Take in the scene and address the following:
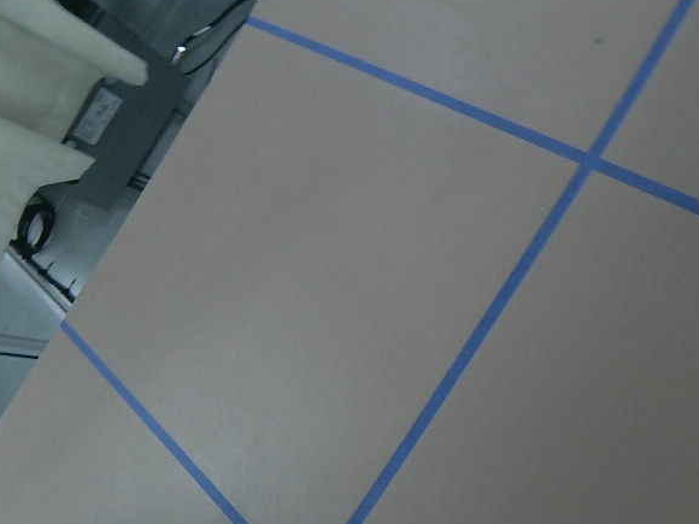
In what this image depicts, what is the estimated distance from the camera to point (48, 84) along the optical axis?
1046mm

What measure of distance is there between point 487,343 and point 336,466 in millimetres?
157

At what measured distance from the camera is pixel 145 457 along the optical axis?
536 mm

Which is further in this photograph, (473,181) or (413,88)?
(413,88)

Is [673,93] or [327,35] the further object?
[327,35]

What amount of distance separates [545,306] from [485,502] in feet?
0.483

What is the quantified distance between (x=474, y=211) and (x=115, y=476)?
0.426 m

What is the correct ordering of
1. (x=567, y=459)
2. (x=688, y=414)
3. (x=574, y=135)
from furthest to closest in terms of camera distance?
(x=574, y=135), (x=567, y=459), (x=688, y=414)

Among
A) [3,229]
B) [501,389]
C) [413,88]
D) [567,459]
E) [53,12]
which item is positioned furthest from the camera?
[3,229]

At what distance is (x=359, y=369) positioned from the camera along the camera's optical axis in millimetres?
462

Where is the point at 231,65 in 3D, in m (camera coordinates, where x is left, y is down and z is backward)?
(0.130, -0.217, -0.626)

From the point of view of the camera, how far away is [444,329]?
439 mm

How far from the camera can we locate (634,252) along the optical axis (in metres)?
0.392

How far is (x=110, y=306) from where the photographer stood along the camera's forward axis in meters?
0.609

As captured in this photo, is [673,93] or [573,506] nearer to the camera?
[573,506]

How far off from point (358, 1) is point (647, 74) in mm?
287

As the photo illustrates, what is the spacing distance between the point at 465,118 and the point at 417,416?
0.252 m

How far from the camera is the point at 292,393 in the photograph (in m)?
0.484

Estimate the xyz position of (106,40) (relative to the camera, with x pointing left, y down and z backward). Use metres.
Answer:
(0.435, -0.397, -1.015)

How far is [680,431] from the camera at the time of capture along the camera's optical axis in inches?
13.82

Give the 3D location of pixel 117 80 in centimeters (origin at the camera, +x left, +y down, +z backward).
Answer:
(47.7, -37.4, -116.5)

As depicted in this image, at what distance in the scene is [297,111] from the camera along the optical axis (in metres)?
0.567

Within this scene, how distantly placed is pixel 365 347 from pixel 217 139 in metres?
0.292
